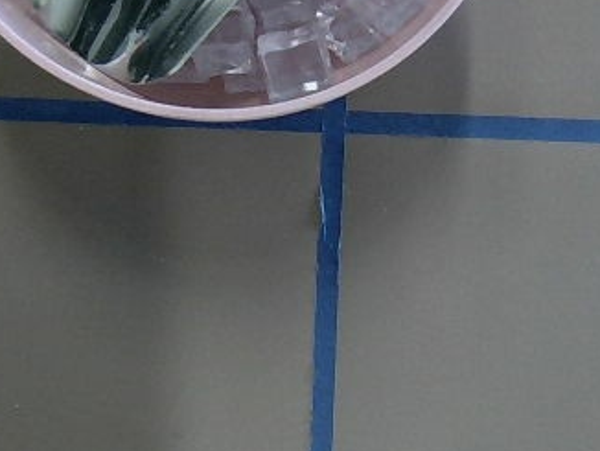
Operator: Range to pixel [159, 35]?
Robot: 31.0 cm
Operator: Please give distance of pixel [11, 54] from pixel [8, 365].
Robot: 13.5 cm
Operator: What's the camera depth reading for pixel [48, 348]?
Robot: 36.9 cm
